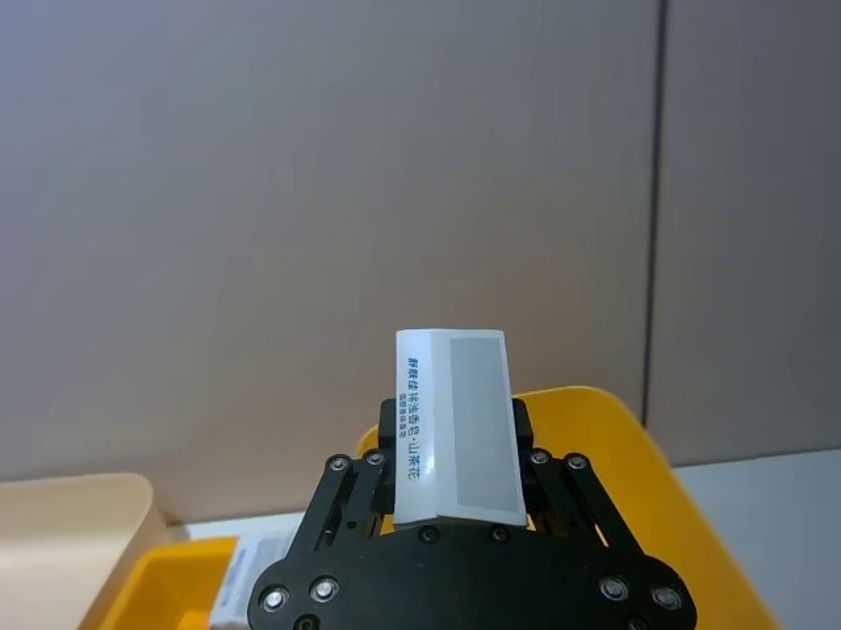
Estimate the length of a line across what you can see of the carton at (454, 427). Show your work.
Actual span: about 3.4 cm
Edge pixels: (396, 427), (514, 427)
Span in the image = 514 - 396 = 118 px
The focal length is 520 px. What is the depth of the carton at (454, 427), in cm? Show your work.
Distance = focal length * actual span / span in the image = 520 * 3.4 / 118 = 15.0 cm
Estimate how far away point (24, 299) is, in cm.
39.0
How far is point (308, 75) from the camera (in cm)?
31.0
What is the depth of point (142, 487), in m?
0.452
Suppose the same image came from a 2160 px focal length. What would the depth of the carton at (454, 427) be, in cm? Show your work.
Distance = focal length * actual span / span in the image = 2160 * 3.4 / 118 = 62.2 cm
